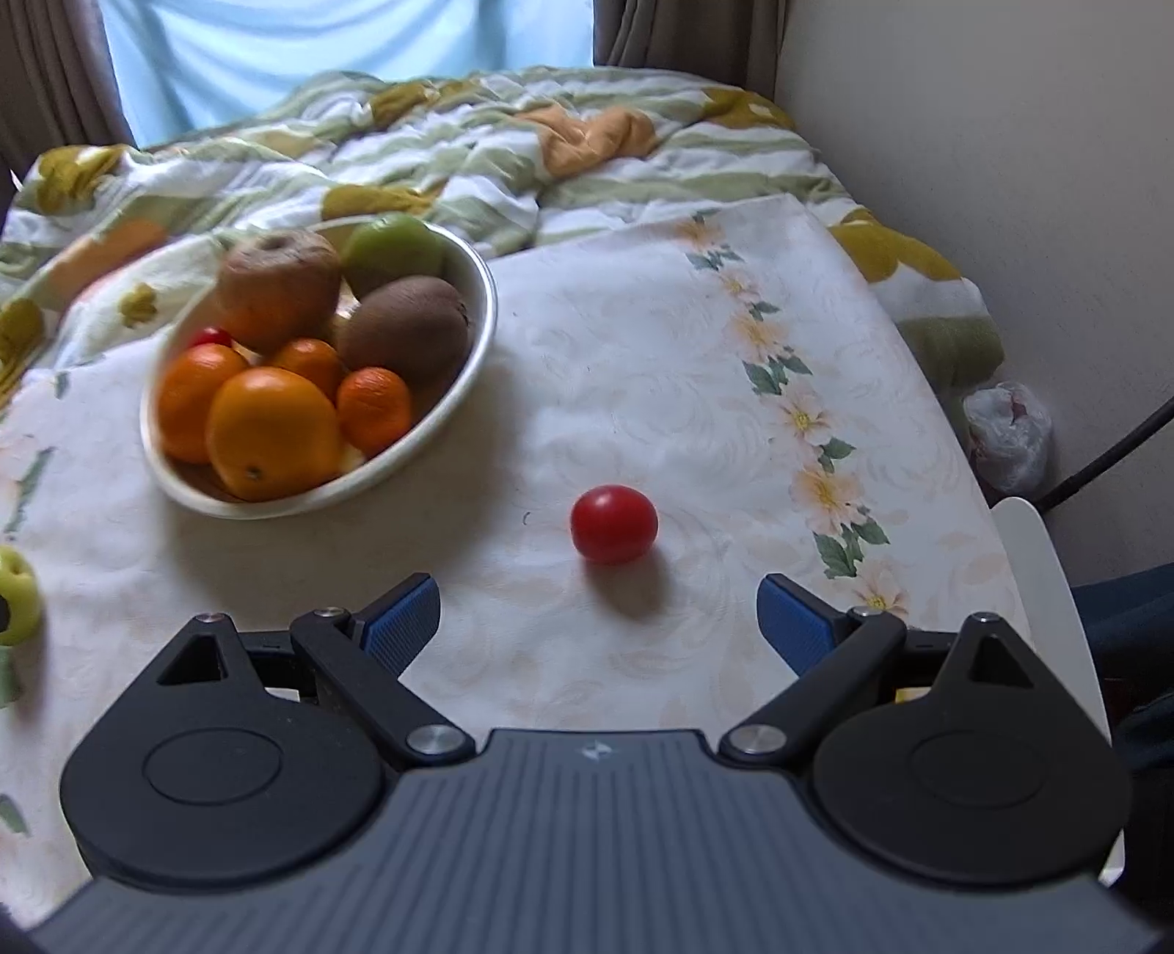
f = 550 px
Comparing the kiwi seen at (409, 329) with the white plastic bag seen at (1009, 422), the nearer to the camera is the kiwi.
